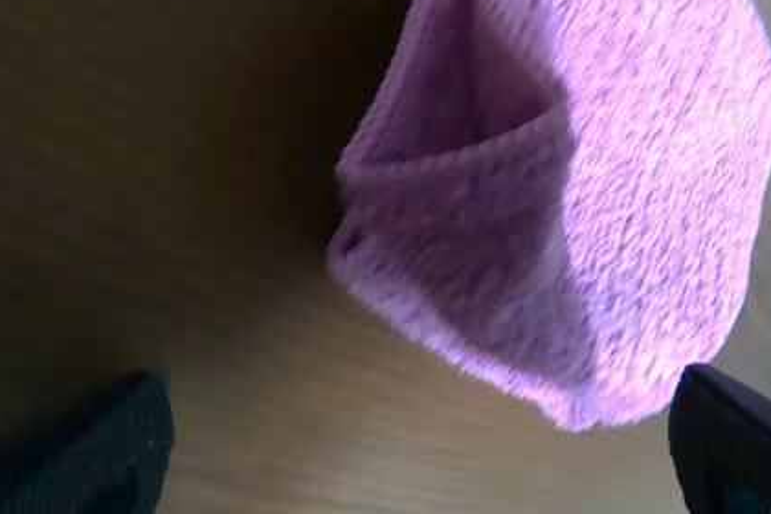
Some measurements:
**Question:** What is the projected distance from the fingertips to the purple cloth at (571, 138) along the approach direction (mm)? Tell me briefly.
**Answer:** The purple cloth at (571, 138) is 12 millimeters ahead.

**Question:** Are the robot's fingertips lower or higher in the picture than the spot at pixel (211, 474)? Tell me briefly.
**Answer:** In the picture, the robot's fingertips appear higher than the spot at pixel (211, 474).

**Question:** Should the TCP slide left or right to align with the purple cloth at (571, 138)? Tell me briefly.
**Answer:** Pretty sure it's right.

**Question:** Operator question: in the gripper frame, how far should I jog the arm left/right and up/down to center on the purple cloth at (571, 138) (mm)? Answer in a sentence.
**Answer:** It's 25 millimeters to the right and 39 millimeters up in the gripper's frame.

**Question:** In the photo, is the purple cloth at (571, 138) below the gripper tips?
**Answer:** No.

